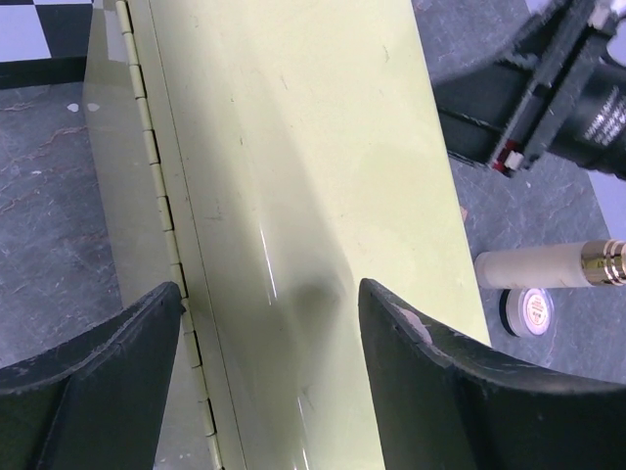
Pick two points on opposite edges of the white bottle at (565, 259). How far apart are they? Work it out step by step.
Real size ≈ 4.1 cm
Edge pixels: (564, 244), (567, 287)
Size in pixels = √((567 − 564)² + (287 − 244)²) = 43 px
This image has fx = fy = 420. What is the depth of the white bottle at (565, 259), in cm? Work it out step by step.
Depth = focal length × real size / size in pixels = 420 × 4.1 / 43 = 40.0 cm
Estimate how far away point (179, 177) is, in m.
0.15
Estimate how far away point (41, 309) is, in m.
0.28
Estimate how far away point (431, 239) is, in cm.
18.7
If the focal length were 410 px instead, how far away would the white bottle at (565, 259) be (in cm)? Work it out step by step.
Depth = focal length × real size / size in pixels = 410 × 4.1 / 43 = 39.1 cm
